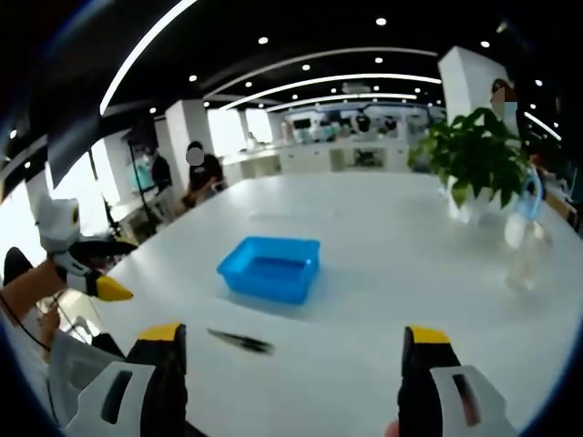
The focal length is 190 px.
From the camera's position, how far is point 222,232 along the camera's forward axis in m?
0.589

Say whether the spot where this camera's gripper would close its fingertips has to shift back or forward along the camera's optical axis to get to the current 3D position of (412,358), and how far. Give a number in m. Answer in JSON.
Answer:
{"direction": "back", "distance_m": 0.061}

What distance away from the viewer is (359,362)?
0.192m

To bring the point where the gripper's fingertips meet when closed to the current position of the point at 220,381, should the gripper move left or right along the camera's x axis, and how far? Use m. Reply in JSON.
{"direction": "left", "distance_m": 0.103}

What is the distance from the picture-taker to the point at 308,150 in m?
2.477

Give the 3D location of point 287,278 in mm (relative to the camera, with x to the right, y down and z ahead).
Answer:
(-13, 92, 360)

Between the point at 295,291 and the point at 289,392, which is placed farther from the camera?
the point at 295,291

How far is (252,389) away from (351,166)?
4.276m

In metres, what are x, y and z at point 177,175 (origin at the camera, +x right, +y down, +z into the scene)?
(-2.497, -1.183, 3.424)

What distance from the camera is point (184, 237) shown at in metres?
0.611

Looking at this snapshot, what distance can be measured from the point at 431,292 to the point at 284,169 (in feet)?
8.883

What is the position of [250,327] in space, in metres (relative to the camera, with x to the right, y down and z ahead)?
(-0.069, 0.153, 0.270)

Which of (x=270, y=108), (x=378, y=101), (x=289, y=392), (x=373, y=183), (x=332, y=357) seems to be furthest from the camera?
(x=270, y=108)

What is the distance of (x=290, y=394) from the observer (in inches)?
6.60

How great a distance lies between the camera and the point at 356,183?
816mm

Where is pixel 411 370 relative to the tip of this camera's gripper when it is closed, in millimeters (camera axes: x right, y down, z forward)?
(52, 5, -66)

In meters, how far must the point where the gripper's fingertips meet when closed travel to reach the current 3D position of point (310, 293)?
0.200

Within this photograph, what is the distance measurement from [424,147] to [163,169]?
2555 mm

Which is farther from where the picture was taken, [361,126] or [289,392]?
[361,126]

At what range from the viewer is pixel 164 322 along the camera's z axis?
0.281 m

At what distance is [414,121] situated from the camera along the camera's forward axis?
12.720ft

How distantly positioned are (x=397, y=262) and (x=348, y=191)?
448 millimetres

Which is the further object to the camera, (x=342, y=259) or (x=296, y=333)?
(x=342, y=259)

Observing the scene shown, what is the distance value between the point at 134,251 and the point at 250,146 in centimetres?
487.9

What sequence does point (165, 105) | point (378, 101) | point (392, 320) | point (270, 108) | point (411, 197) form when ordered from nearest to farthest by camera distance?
point (392, 320)
point (411, 197)
point (165, 105)
point (378, 101)
point (270, 108)

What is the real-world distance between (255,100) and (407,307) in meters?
5.957

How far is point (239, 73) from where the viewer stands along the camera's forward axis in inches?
100.19
